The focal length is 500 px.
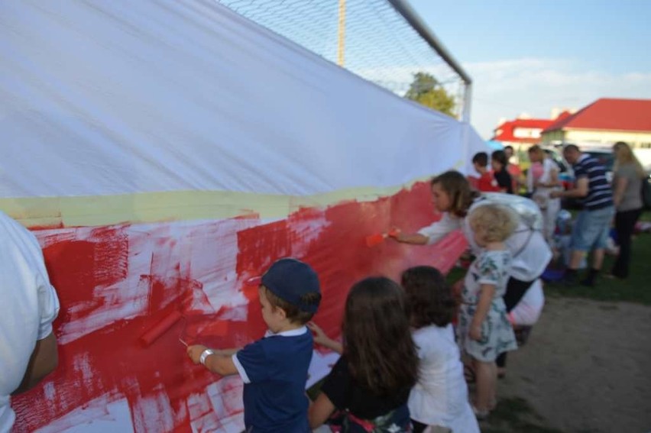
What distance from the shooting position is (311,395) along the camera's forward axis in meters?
3.25

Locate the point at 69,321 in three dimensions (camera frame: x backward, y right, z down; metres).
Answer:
(-1.41, -0.73, 0.30)

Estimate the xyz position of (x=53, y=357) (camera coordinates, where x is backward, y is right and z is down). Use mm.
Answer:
(-1137, -621, 322)

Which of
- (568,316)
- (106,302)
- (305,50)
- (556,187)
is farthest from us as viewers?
(556,187)

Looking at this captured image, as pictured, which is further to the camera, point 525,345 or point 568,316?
point 568,316

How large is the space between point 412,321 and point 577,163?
506 cm

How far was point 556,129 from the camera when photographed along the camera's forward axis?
48.8 metres

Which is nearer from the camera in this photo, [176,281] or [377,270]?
[176,281]

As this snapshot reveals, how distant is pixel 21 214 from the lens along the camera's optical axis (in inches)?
50.8

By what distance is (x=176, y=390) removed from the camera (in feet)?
5.80

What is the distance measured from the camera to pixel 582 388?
3.61 m

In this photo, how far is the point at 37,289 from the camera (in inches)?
38.8

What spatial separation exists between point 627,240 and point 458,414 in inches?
218

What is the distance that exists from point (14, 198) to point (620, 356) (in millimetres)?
4581

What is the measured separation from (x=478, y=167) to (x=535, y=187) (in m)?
1.06

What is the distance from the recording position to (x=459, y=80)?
6.38m

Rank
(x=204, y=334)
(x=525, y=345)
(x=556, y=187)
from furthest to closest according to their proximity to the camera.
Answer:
(x=556, y=187) → (x=525, y=345) → (x=204, y=334)

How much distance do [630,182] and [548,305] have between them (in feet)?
6.77

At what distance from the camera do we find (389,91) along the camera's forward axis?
11.6 ft

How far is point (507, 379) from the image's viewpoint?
373 centimetres

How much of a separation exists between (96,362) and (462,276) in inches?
226

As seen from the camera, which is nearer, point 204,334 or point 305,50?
point 204,334

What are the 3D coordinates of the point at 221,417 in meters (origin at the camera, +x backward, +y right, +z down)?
(-2.00, -0.42, 0.81)
